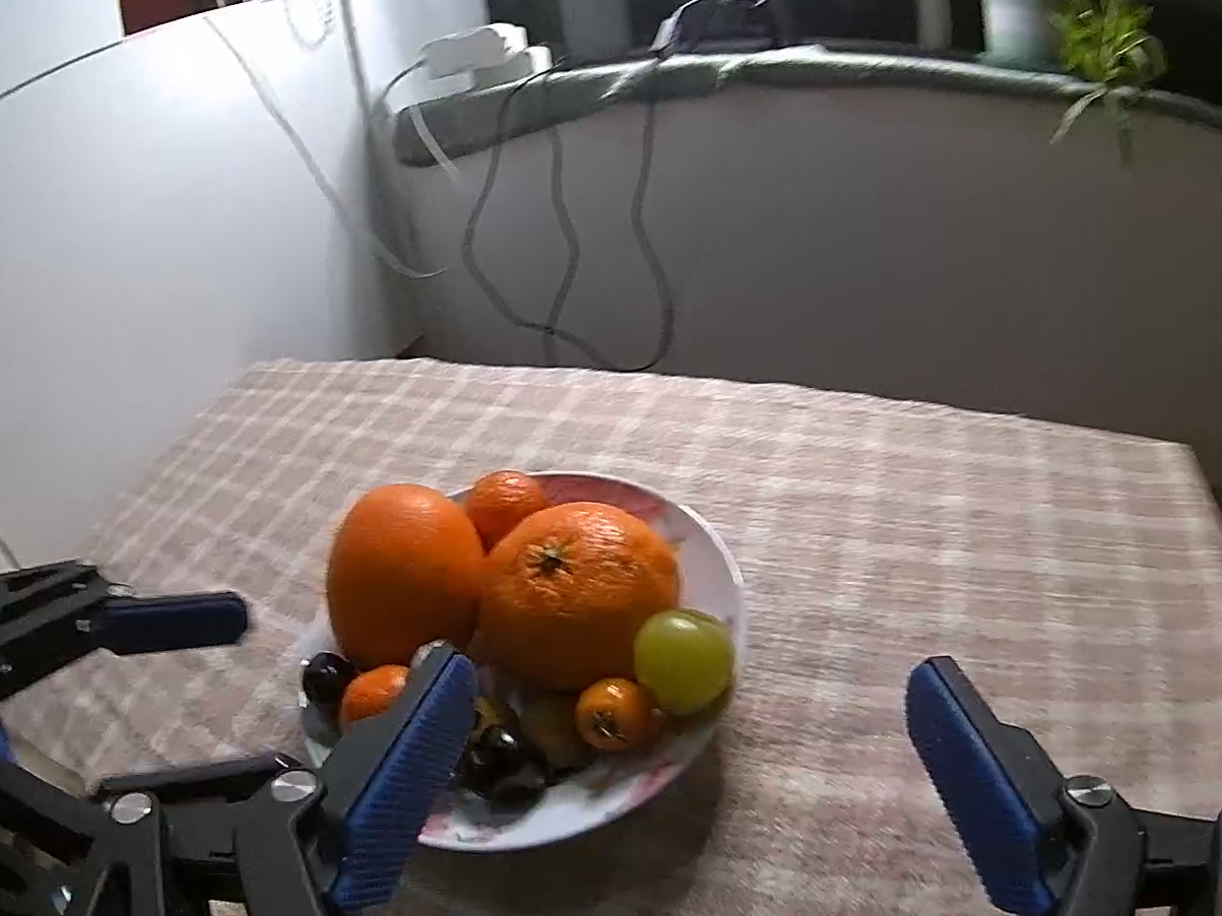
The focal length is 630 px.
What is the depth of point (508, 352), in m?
0.789
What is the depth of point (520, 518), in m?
0.248
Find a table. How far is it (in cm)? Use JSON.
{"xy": [885, 512], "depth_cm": 29.8}
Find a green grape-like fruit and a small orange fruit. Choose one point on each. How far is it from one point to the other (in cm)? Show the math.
Green grape-like fruit: at (682, 657), depth ≈ 18.3 cm
Small orange fruit: at (613, 713), depth ≈ 18.1 cm
Offset in the image plane ≈ 2.7 cm
Depth offset = 18.3 − 18.1 = 0.2 cm
Total distance = √(offset in the image plane² + depth offset²) = √(2.7² + 0.2²) = 2.7 cm
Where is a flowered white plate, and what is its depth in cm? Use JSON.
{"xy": [711, 562], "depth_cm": 24.3}
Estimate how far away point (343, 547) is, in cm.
20.5
